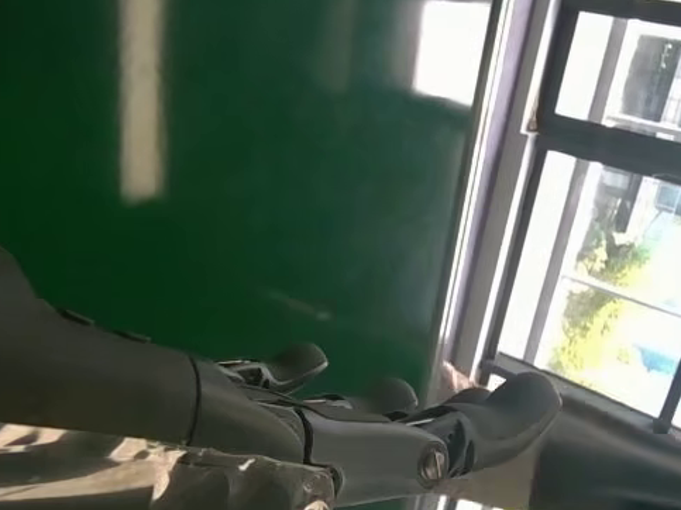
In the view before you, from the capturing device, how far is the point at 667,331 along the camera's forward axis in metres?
2.632

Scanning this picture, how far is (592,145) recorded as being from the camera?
2.588m

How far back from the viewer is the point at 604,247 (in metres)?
2.741

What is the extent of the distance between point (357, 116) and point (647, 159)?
2.296 meters

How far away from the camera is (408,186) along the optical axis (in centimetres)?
70.8

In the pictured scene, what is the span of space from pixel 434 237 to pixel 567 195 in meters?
2.210

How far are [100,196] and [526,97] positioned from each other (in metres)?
2.383

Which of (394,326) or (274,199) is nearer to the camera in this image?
(274,199)

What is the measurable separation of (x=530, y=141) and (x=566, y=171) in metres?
0.265

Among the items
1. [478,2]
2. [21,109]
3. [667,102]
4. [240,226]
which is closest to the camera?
[21,109]

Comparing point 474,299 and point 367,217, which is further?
point 474,299

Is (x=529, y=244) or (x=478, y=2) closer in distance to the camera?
(x=478, y=2)

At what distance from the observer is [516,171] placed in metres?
2.584

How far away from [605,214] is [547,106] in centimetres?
56.7

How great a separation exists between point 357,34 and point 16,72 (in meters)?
0.297

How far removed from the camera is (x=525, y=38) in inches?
96.45

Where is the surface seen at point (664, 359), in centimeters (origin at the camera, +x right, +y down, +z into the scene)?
(148.1, 48.0, 266.1)

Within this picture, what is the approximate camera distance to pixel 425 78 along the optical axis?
25.83 inches

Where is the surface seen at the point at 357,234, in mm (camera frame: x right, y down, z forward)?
(20, -22, 653)

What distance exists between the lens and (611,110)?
2.560 meters

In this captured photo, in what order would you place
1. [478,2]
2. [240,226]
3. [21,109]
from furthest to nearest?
[478,2]
[240,226]
[21,109]

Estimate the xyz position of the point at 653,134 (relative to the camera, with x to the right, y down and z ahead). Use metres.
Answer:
(1.338, -0.515, 2.471)

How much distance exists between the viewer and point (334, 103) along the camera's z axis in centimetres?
55.1
